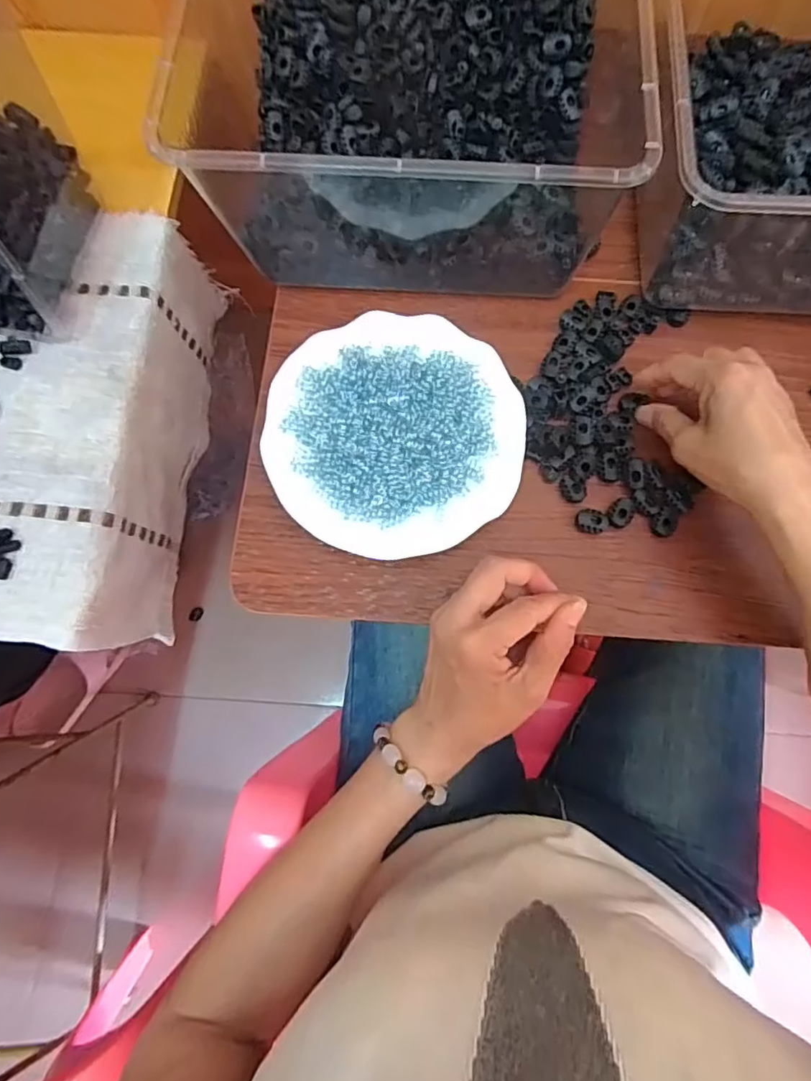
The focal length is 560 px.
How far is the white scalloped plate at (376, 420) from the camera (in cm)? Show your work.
Opposite edges: (258, 440), (525, 438)
Physical size ≈ 19.8 cm
Size in the image = √((525 − 258)² + (440 − 438)²) = 267 px
Depth = focal length × physical size ÷ size in the image = 560 × 19.8 ÷ 267 = 41.5 cm
